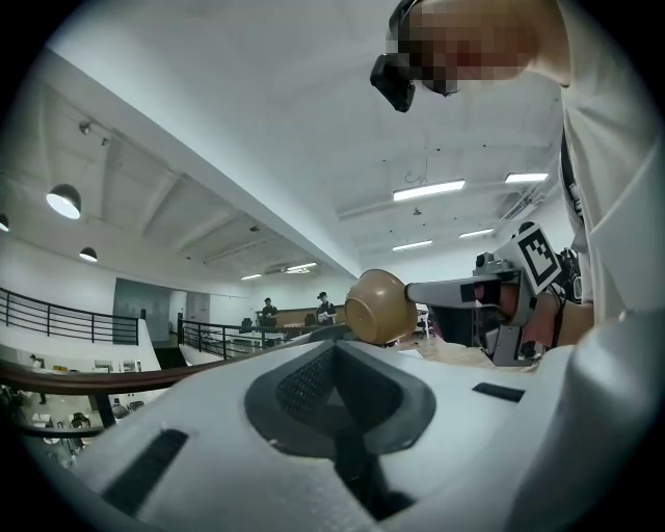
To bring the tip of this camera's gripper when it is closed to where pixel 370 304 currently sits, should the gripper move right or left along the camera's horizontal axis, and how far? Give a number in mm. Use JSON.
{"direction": "right", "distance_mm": 37}

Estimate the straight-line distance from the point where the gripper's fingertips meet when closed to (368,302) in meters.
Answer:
0.084

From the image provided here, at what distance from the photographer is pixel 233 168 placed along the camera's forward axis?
3.076 feet

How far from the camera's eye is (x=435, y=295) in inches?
6.01

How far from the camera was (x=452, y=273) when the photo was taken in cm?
504.2

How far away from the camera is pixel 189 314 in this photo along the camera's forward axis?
15.936 ft

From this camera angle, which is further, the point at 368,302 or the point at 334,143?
the point at 334,143

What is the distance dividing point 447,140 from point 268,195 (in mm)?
3076

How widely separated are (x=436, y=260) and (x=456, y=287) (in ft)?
20.995

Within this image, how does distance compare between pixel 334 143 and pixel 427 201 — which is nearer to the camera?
pixel 334 143

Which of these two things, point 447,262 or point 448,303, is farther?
point 447,262

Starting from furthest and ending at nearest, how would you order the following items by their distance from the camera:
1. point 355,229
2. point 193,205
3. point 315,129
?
point 355,229 > point 193,205 > point 315,129

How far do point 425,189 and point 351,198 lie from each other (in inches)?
66.24

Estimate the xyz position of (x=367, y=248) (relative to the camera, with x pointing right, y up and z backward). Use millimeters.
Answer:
(1226, 529, -5613)

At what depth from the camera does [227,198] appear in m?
1.069

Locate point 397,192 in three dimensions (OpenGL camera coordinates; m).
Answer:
(0.982, 1.086, -2.209)

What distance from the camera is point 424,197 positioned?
3.315m

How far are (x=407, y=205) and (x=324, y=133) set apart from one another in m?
2.593

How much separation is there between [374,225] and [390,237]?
3.240ft

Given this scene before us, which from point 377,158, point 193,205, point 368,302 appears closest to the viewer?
point 368,302

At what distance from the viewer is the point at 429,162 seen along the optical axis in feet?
8.117

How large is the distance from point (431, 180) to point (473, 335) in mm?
3897

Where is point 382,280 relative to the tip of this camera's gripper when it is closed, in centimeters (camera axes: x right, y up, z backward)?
(5.6, 3.2, -8.9)

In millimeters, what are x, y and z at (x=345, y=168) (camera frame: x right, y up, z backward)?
(223, 1739, -2643)

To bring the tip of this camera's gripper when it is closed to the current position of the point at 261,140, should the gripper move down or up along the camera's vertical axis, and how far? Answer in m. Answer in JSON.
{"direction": "up", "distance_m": 1.297}

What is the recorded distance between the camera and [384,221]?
4.322 meters

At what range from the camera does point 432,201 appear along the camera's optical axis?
3.444 m
